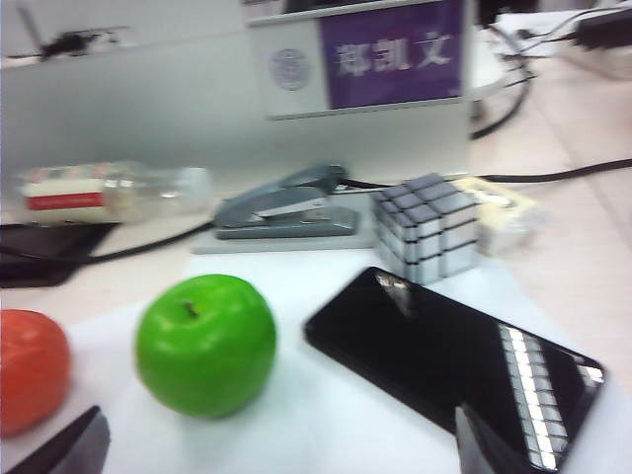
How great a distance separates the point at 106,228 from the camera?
478mm

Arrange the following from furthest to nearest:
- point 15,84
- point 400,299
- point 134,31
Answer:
point 134,31, point 15,84, point 400,299

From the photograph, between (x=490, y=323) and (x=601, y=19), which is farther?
(x=601, y=19)

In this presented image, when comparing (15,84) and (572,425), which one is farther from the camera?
(15,84)

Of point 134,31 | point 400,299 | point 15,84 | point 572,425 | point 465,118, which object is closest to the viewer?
point 572,425

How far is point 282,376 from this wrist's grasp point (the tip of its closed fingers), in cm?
19.8

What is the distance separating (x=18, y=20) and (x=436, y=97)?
588 millimetres

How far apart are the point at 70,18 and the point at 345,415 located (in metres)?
0.597

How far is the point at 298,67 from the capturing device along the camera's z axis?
40.4 centimetres

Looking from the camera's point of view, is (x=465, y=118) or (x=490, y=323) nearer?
(x=490, y=323)

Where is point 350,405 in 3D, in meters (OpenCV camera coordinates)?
(0.016, 0.099, 0.262)

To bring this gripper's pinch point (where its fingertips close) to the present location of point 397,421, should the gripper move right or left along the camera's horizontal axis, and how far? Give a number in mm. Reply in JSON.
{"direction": "right", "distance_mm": 51}

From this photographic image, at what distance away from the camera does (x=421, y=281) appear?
32.8cm

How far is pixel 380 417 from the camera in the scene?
0.253 metres

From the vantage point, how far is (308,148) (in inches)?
17.85

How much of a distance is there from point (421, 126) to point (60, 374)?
34.7 centimetres

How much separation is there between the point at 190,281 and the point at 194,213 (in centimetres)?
22.9

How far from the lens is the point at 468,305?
0.295 m

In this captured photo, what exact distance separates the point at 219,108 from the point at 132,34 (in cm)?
21.2

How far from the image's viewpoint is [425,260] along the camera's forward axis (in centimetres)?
31.9

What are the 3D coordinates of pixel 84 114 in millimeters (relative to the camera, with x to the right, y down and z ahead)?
(-248, -127, 472)

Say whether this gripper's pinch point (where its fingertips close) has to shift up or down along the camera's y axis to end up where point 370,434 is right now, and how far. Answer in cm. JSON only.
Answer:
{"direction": "down", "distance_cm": 7.1}

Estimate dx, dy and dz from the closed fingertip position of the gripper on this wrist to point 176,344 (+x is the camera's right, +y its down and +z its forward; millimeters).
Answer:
(-66, 18, 135)

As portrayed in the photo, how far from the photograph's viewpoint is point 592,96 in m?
0.557

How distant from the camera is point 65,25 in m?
0.583

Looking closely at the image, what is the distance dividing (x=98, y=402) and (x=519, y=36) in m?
0.839

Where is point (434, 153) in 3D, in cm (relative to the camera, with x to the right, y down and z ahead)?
(10.9, -8.0, 43.8)
